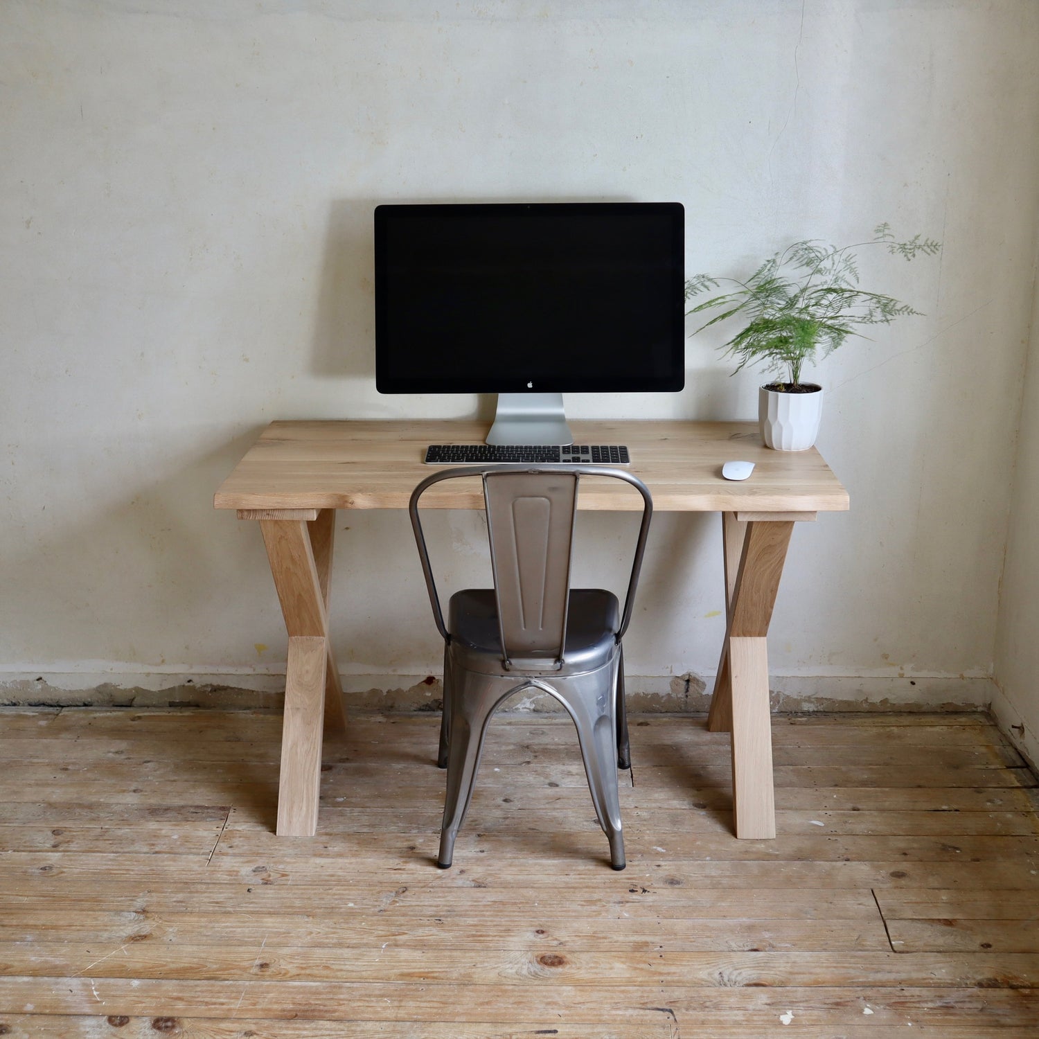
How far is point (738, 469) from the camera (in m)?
2.000
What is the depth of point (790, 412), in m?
2.172
